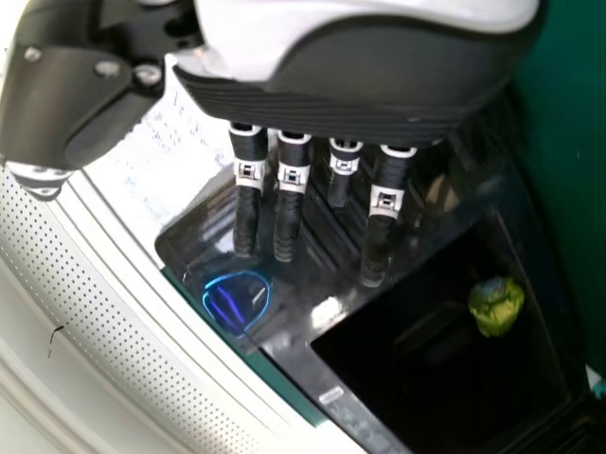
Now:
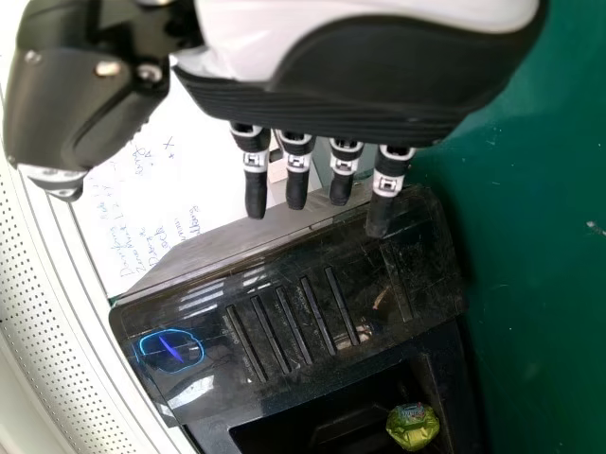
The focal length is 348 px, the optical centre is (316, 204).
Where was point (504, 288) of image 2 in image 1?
[556, 115]
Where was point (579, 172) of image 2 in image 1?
out of view
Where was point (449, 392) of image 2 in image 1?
[528, 250]
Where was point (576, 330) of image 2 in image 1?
out of view
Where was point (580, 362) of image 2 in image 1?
out of view
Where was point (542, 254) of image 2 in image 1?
[585, 62]
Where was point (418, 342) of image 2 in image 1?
[484, 200]
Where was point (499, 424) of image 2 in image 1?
[586, 276]
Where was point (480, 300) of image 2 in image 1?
[535, 140]
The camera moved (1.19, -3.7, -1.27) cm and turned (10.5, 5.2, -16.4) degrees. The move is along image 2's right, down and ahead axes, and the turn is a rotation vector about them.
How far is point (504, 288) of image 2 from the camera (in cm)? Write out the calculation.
In image 1: (556, 115)
Lens distortion: too large to triangulate
Depth by eye ≈ 21.7 cm
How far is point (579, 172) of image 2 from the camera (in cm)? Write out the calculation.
In image 1: out of view, so can't triangulate
Depth by eye ≈ 13.6 cm
